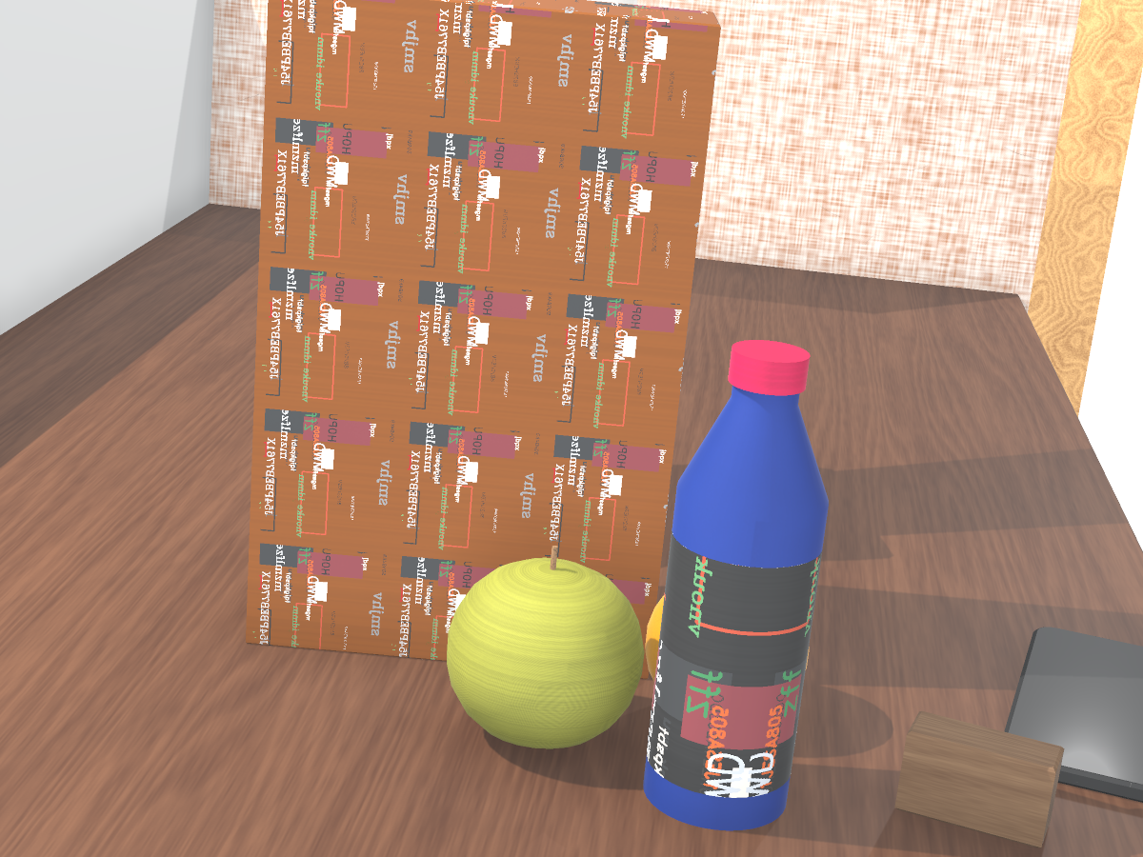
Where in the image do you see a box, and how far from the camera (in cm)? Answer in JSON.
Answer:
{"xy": [468, 304], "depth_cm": 80.2}

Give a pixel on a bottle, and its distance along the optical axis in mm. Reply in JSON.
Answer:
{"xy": [738, 603], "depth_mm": 704}

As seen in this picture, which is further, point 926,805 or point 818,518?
point 926,805

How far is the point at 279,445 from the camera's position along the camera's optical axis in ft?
2.706

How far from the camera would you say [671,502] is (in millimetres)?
1085

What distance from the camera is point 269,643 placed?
0.856 m

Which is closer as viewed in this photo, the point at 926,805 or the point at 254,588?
the point at 926,805

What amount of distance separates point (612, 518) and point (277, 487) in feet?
0.500

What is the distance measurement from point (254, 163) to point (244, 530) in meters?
0.806

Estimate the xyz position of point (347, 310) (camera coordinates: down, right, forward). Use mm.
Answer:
(-51, -98, 805)

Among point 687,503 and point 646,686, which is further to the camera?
point 646,686

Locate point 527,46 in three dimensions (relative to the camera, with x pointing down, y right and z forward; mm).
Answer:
(-160, -18, 767)

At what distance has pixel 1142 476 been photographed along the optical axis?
91.93 inches

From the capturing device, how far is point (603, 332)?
805 millimetres

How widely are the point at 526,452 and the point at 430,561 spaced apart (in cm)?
6.9

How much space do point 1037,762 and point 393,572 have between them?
0.297m

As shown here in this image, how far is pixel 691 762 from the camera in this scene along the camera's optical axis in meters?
0.729

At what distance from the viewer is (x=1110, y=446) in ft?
7.637

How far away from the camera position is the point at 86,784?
72.6cm
